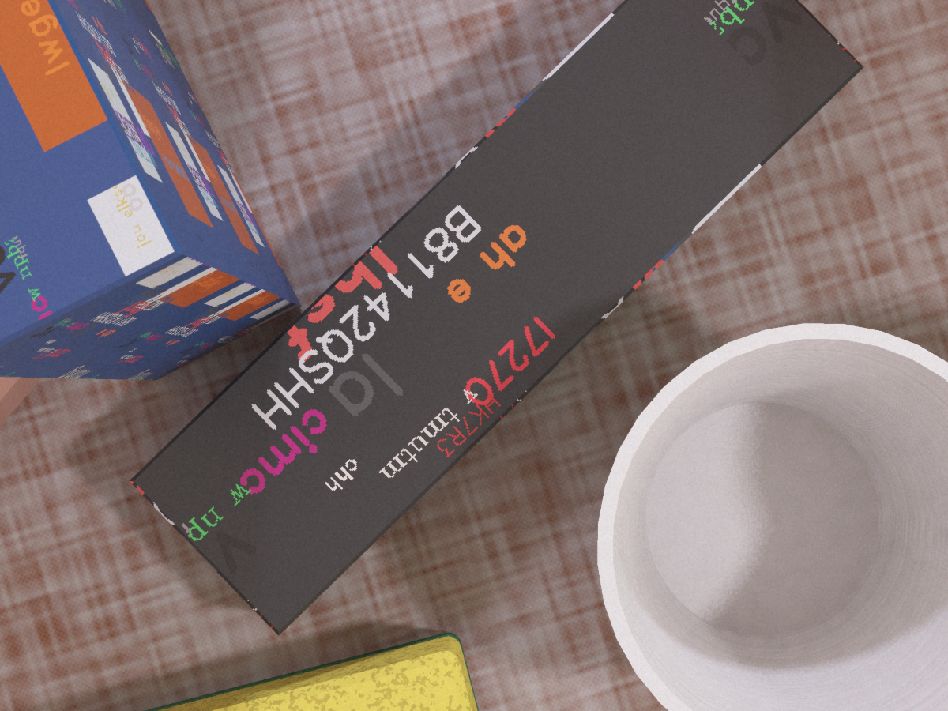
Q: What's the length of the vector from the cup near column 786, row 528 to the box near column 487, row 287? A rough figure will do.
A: 95 millimeters
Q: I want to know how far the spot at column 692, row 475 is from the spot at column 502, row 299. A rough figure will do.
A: 68 millimeters
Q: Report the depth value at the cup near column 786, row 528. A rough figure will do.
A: 451 millimeters
